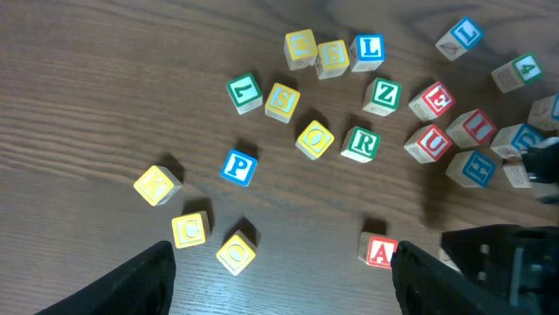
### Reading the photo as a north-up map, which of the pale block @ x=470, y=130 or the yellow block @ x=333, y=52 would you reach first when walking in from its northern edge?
The yellow block.

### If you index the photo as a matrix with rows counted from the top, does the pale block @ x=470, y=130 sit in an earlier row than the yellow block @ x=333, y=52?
No.

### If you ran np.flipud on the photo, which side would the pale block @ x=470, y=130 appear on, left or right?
Right.

